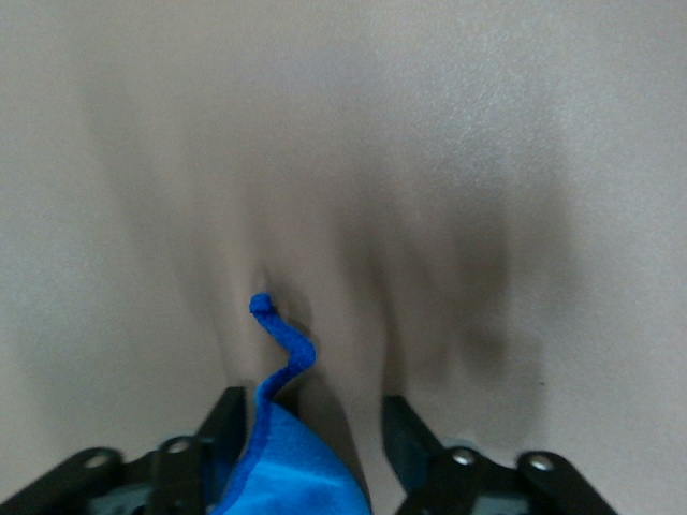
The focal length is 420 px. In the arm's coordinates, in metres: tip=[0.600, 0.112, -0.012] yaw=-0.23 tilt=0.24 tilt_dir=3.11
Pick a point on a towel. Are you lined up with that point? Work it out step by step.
Towel: pixel (290, 462)
Going straight down, the gripper lands at: (318, 410)
Offset right in the picture ≈ -0.001 m
Offset up in the picture ≈ -0.001 m
Picture right, in the arm's axes = (cos(yaw), sin(yaw)) = (cos(-0.23), sin(-0.23)) = (0.974, -0.228)
Picture up, in the arm's axes = (-sin(yaw), cos(yaw)) = (0.228, 0.974)
Move = offset right · picture right + offset up · picture up = -0.001 · (0.974, -0.228) + (-0.001) · (0.228, 0.974) = (-0.001, -0.001) m
Goal = tip + move = (0.600, 0.112) + (-0.001, -0.001) = (0.599, 0.111) m
Distance to move = √((-0.001)² + (-0.001)²) = 0.001 m
Lined up (within 0.02 m)? 0.001 < 0.02, so yes
